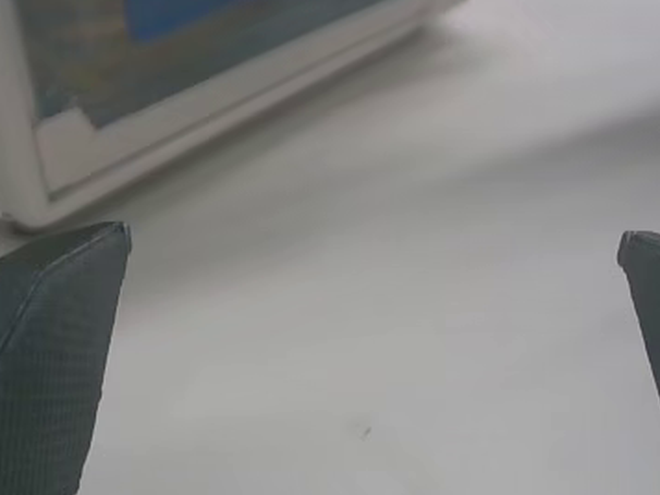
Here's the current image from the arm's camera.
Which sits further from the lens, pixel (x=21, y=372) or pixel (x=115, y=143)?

pixel (x=115, y=143)

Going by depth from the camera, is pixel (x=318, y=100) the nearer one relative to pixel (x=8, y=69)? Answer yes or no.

no

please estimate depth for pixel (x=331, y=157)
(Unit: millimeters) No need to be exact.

328 mm

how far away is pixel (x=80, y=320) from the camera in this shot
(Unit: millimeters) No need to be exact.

81 mm

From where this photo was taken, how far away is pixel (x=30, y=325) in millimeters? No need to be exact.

69 mm

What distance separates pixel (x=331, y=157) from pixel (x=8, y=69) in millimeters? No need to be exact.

143 mm

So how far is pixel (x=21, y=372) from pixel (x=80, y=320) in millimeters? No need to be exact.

14 mm

